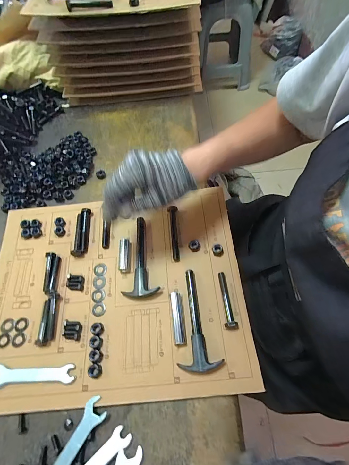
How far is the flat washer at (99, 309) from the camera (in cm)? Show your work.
Edges: (98, 302), (98, 317)
True size ≈ 2.0 cm
Apparent size = 317 - 302 = 15 px
Focal length ≈ 250 px
Distance = focal length × true size / apparent size = 250 × 2.0 / 15 = 33.3 cm
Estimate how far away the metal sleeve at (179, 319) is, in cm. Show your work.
Edges: (175, 291), (180, 346)
True size ≈ 7.5 cm
Apparent size = √((180 - 175)² + (346 - 291)²) = 55 px
Distance = focal length × true size / apparent size = 250 × 7.5 / 55 = 34.1 cm
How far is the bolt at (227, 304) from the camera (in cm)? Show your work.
Edges: (218, 273), (233, 330)
True size ≈ 8.0 cm
Apparent size = √((233 - 218)² + (330 - 273)²) = 59 px
Distance = focal length × true size / apparent size = 250 × 8.0 / 59 = 33.9 cm
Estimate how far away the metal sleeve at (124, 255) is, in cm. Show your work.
Edges: (124, 238), (124, 273)
True size ≈ 5.5 cm
Apparent size = 273 - 238 = 35 px
Distance = focal length × true size / apparent size = 250 × 5.5 / 35 = 39.3 cm
